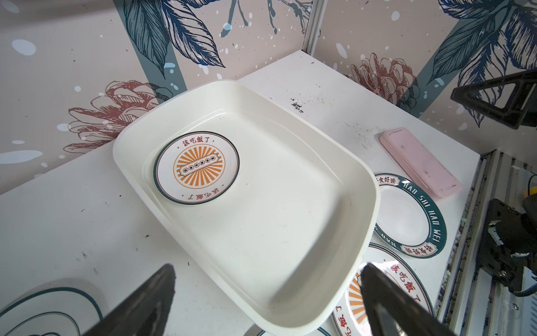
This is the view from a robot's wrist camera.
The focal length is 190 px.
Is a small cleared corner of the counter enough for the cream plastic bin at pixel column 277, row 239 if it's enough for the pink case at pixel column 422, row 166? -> no
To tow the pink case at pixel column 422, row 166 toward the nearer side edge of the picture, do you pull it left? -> no
